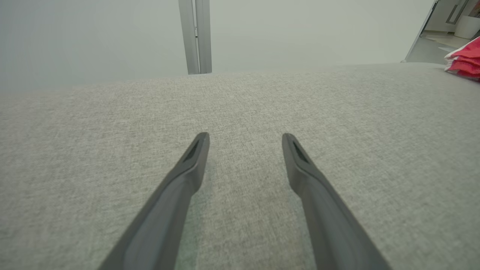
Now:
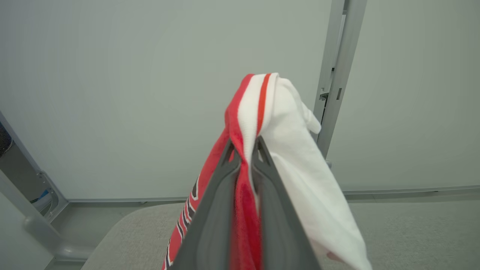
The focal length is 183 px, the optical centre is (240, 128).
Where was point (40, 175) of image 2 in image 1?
out of view
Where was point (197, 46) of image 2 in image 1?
out of view
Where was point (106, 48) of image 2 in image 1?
out of view
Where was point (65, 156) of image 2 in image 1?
out of view
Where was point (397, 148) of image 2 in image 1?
[279, 42]
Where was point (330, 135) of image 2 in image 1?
[206, 25]
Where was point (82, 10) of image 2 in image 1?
out of view
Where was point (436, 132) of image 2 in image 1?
[311, 21]
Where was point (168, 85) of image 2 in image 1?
out of view
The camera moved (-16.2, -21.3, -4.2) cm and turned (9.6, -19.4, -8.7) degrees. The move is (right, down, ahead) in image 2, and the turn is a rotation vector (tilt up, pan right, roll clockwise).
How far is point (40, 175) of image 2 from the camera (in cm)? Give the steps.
Match in image 1: out of view, so can't triangulate
Depth by eye: about 65.3 cm
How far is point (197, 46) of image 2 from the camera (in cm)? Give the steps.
Match in image 1: out of view, so can't triangulate
Depth by eye: about 45.1 cm
